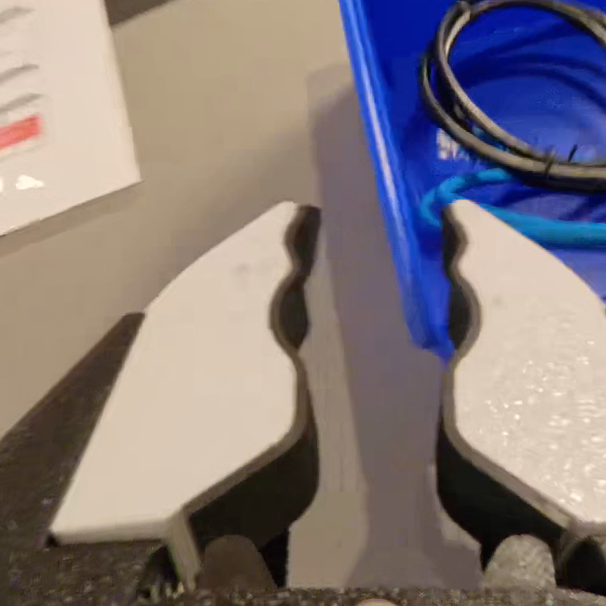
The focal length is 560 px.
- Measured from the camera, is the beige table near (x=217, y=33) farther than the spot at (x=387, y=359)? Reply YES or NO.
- YES.
